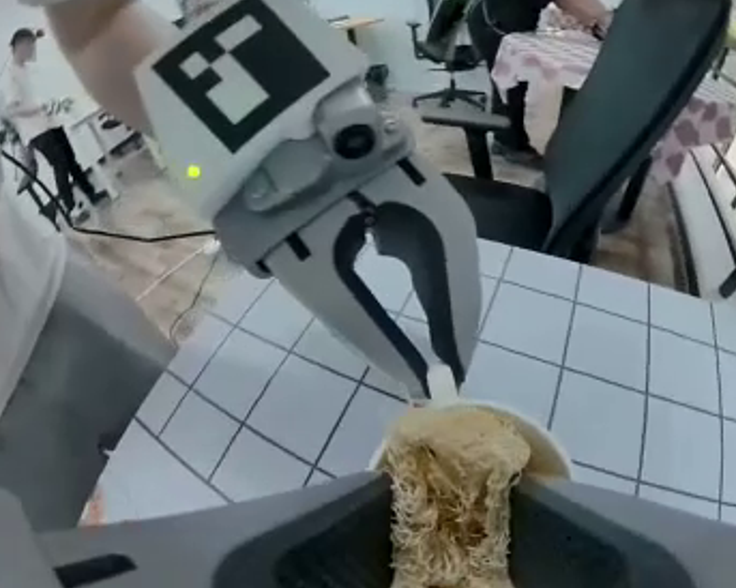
Q1. How far into the scene is the surface at 265,297, counting from the camera? Answer in cm.
A1. 32.3 cm.

Q2. Please estimate how far the surface at 398,307 lies from the surface at 513,151. Answer in cm.
A2. 202.2 cm.

Q3. need distance the surface at 179,224 to the surface at 265,297
Answer in cm.
A3. 214.1 cm.

Q4. Does the camera see the surface at 580,447 at a greater distance than the surface at 179,224? Write 1 for yes and 0 for no.
A4. 0

Q5. What distance is the surface at 722,273 from the camera at? Answer in cm.
A5. 84.1 cm.

Q6. Check: the surface at 398,307 nearer than 50 cm to camera? Write 1 for yes and 0 for no.
A6. 1

Q7. For this image, determine the depth of the surface at 533,65. Answer in cm.
A7. 91.7 cm.

